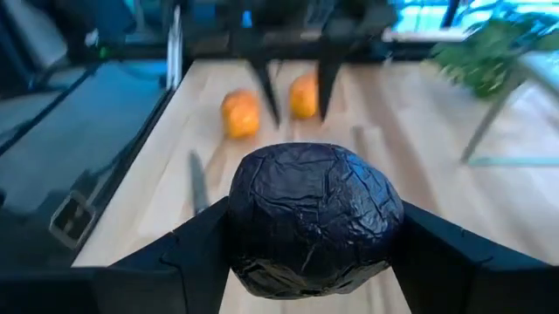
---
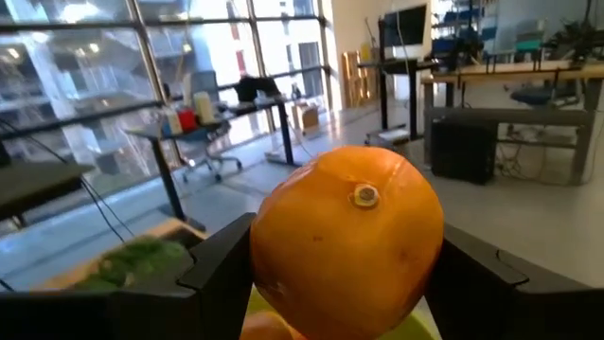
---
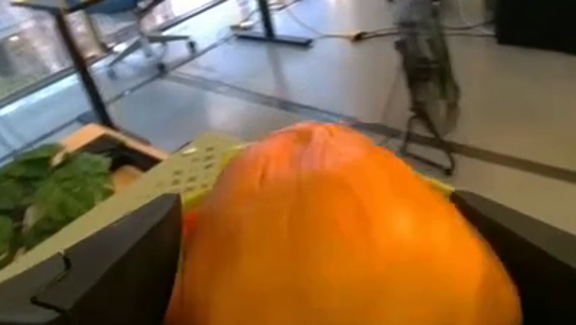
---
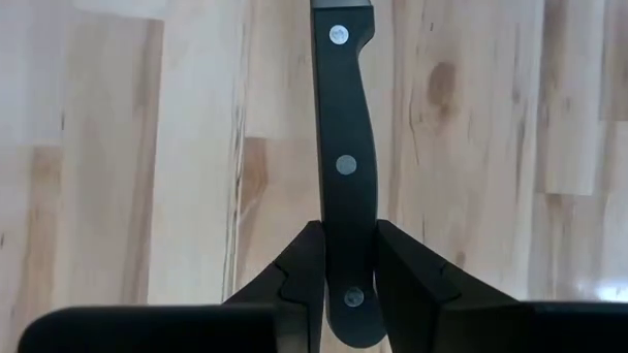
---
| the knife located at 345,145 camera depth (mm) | 98 |
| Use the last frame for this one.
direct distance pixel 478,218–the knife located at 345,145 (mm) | 139 |
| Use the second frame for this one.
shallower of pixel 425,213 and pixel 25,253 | pixel 425,213 |
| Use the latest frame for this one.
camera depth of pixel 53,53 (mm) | 166 |
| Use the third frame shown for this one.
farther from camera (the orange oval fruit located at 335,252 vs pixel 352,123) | pixel 352,123 |
